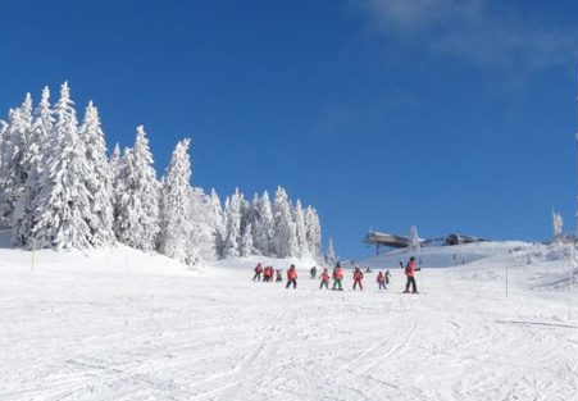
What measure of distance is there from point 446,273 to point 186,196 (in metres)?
29.9

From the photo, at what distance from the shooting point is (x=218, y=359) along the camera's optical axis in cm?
1115

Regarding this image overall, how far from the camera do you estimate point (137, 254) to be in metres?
56.3

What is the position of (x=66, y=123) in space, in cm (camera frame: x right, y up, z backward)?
(-1794, 603, -5447)

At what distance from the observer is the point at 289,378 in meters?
9.71

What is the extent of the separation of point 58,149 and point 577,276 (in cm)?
4263

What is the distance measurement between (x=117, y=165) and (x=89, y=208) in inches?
579

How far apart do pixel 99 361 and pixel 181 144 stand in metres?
66.0

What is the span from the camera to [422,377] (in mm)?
9642

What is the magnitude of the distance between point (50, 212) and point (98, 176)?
606 centimetres

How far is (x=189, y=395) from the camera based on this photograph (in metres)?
8.80

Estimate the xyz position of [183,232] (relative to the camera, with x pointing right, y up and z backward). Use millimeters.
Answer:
(-11081, -3649, -69304)

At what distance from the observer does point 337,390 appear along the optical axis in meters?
8.96

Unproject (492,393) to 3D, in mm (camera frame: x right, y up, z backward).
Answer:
(2948, -2802, -8672)

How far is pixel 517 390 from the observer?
8.84 meters

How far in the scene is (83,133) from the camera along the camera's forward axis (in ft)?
185

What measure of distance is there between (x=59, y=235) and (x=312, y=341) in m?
42.5

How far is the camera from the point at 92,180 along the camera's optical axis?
2140 inches
